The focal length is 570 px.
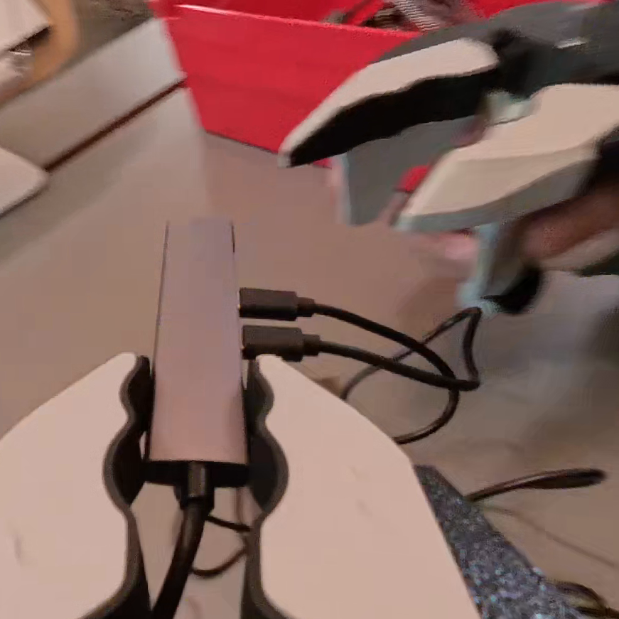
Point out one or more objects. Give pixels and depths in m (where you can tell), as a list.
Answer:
- slim grey hub (196, 319): 0.141 m
- red bin (362, 24)

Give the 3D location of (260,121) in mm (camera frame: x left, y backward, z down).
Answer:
(44, -476, -141)

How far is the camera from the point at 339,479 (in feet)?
0.292

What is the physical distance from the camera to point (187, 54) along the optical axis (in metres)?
0.474

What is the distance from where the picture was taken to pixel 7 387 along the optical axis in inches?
12.65

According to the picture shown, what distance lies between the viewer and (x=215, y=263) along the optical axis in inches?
6.31

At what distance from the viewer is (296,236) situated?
0.410 m

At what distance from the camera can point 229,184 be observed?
0.464 m

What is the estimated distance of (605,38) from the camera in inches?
9.50

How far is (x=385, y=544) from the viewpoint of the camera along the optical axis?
0.256 ft
